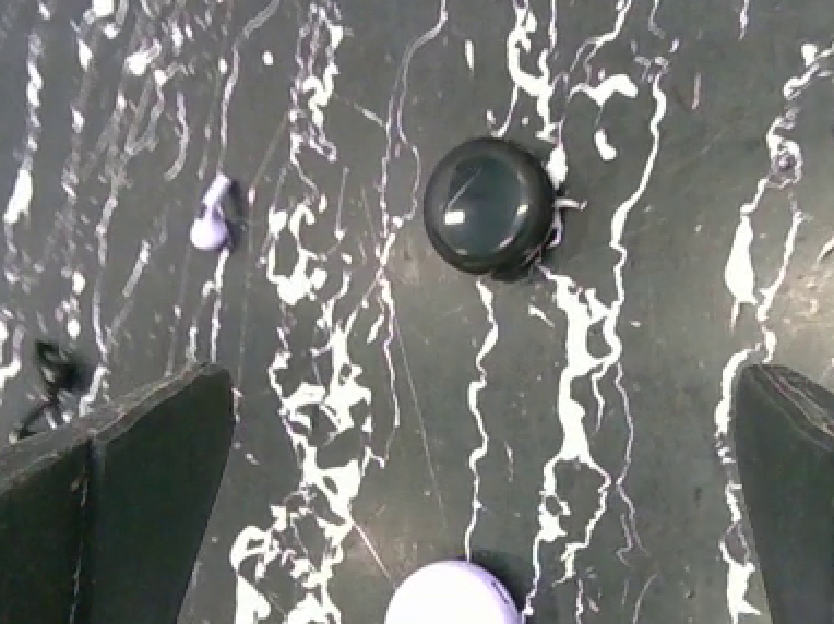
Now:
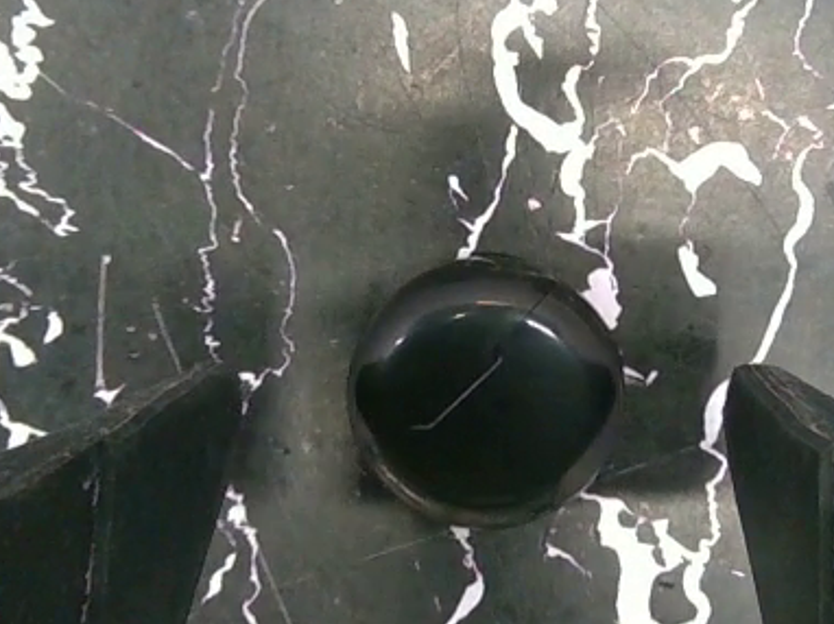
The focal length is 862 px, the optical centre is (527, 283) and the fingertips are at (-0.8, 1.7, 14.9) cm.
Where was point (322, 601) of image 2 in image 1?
[419, 341]
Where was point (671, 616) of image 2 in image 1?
[597, 352]
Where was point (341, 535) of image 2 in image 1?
[431, 303]
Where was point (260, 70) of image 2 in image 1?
[413, 76]
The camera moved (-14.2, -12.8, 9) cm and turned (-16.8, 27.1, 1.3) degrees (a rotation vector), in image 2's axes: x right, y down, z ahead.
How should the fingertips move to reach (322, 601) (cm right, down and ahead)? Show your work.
Same point in image 1: (419, 341)
Lens distortion: small
Without the rotation = (419, 341) rotated by (16.8, -27.1, -1.3) degrees = (-74, 73)
Disparity in y = 73 - 601 = -528 px
Pixels from centre = 73 - 283 = -210 px
Depth = (focal length · move down - pixels from centre · move ahead) / disparity = (862 · (-12.8) - (-210) · 9) / (-528) = (-11033.6 - (-1890)) / (-528) = -9143.6 / (-528) = 17.3 cm
Right of the camera = (x - centre x) · depth / focal length = (322 - 527) · 17.3 / 862 = -4.1 cm
Down from the camera = (y - centre y) · depth / focal length = (601 - 283) · 17.3 / 862 = 6.4 cm
From the fingertips = (right, down, depth) - fingertips = (-4.1, 6.4, 17.3) - (-0.8, 1.7, 14.9) = (-3.3, 4.7, 2.4) cm
Between the fingers? no
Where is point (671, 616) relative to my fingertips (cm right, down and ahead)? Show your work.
Same point in image 1: (597, 352)
Lens distortion: small
Without the rotation = (597, 352) rotated by (16.8, -27.1, -1.3) degrees = (163, 90)
Disparity in y = 90 - 616 = -526 px
Pixels from centre = 90 - 283 = -193 px
Depth = (focal length · move down - pixels from centre · move ahead) / disparity = (862 · (-12.8) - (-193) · 9) / (-526) = (-11033.6 - (-1737)) / (-526) = -9296.6 / (-526) = 17.7 cm
Right of the camera = (x - centre x) · depth / focal length = (671 - 527) · 17.7 / 862 = 3.0 cm
Down from the camera = (y - centre y) · depth / focal length = (616 - 283) · 17.7 / 862 = 6.8 cm
From the fingertips = (right, down, depth) - fingertips = (3.0, 6.8, 17.7) - (-0.8, 1.7, 14.9) = (3.8, 5.1, 2.8) cm
Between the fingers? no
